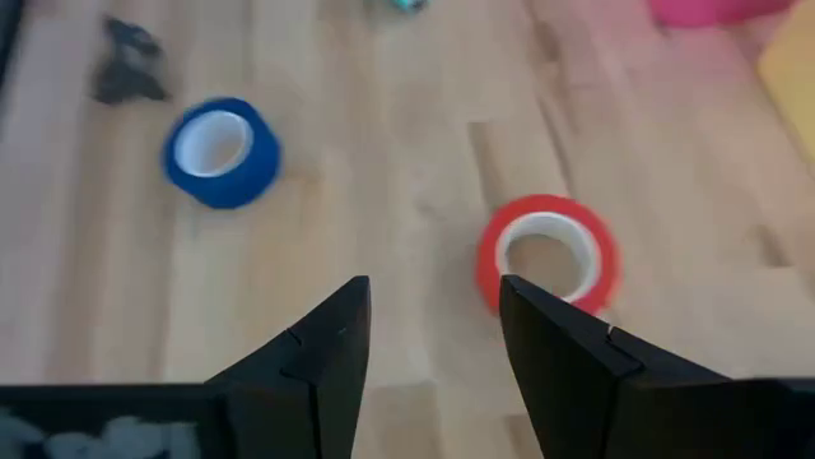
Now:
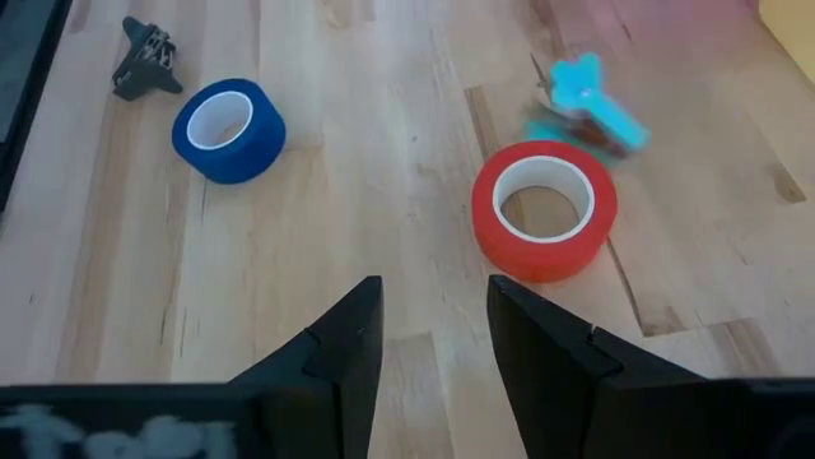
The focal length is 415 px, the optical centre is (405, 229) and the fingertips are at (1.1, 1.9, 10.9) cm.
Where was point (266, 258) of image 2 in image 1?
[260, 288]
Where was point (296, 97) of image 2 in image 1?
[293, 118]
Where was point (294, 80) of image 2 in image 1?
[292, 99]
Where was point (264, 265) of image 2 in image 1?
[259, 299]
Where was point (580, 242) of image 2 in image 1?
[583, 305]
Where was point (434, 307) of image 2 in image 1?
[434, 355]
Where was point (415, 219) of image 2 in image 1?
[416, 261]
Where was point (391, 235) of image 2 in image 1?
[390, 275]
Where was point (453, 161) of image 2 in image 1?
[455, 200]
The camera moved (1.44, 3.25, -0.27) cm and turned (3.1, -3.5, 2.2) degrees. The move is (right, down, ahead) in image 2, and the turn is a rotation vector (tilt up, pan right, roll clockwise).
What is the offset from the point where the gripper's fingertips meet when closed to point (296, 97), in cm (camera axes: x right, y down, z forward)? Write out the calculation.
In image 1: (293, 118)
Lens distortion: small
Without the rotation = (293, 118) rotated by (-3.1, 3.5, -2.2) degrees = (317, 147)
Disparity in y = 147 - 97 = 50 px
Pixels from centre = 147 - 229 = -82 px
Depth = (focal length * move down - pixels from centre * move ahead) / disparity = (415 * 3.25 - (-82) * (-0.27)) / 50 = (1348.75 - 22.14) / 50 = 1326.61 / 50 = 26.5 cm
Right of the camera = (x - centre x) * depth / focal length = (296 - 405) * 26.5 / 415 = -7.0 cm
Down from the camera = (y - centre y) * depth / focal length = (97 - 229) * 26.5 / 415 = -8.4 cm
From the fingertips = (right, down, depth) - fingertips = (-7.0, -8.4, 26.5) - (1.1, 1.9, 10.9) = (-8.1, -10.3, 15.6) cm
Between the fingers? no
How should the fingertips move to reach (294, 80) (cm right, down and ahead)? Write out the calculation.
In image 1: (292, 99)
Lens distortion: small
Without the rotation = (292, 99) rotated by (-3.1, 3.5, -2.2) degrees = (316, 129)
Disparity in y = 129 - 80 = 49 px
Pixels from centre = 129 - 229 = -100 px
Depth = (focal length * move down - pixels from centre * move ahead) / disparity = (415 * 3.25 - (-100) * (-0.27)) / 49 = (1348.75 - 27) / 49 = 1321.75 / 49 = 27.0 cm
Right of the camera = (x - centre x) * depth / focal length = (294 - 405) * 27.0 / 415 = -7.2 cm
Down from the camera = (y - centre y) * depth / focal length = (80 - 229) * 27.0 / 415 = -9.7 cm
From the fingertips = (right, down, depth) - fingertips = (-7.2, -9.7, 27.0) - (1.1, 1.9, 10.9) = (-8.3, -11.6, 16.1) cm
Between the fingers? no
